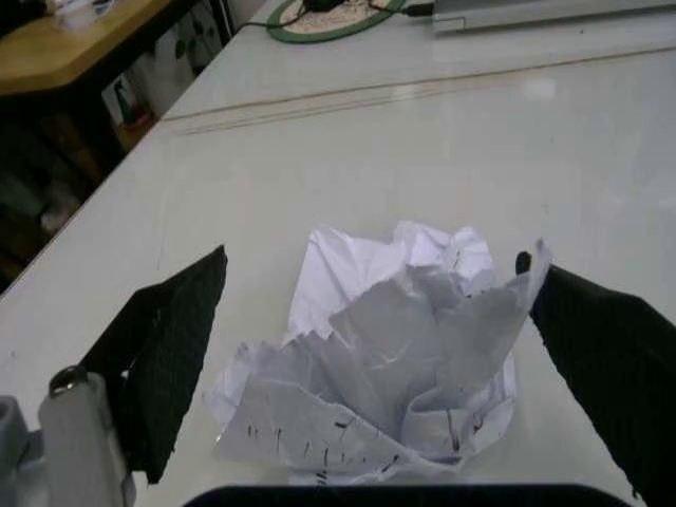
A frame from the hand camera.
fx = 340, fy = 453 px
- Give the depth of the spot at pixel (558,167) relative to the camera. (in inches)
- About 9.4 inches.
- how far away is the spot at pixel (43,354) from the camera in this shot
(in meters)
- About 0.229 meters.
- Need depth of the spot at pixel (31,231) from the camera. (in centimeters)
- About 153.1 centimeters.
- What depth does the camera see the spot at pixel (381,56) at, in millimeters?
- About 391 millimeters.
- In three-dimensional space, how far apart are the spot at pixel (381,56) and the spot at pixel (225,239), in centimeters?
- About 24.9 centimeters.
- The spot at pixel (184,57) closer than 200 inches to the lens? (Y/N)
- Y.
